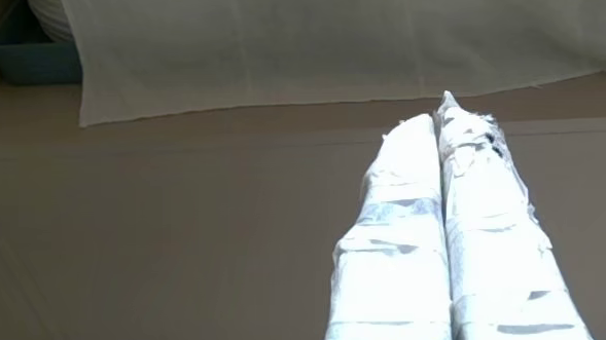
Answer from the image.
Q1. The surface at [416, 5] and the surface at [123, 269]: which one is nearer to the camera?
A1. The surface at [416, 5].

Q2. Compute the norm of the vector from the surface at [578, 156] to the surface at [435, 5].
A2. 6.9 inches.

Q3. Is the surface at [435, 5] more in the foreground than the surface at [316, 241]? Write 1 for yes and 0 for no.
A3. 1

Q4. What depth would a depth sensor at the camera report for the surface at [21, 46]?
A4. 23.3 inches.

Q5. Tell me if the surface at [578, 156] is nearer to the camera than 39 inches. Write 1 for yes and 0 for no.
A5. 1

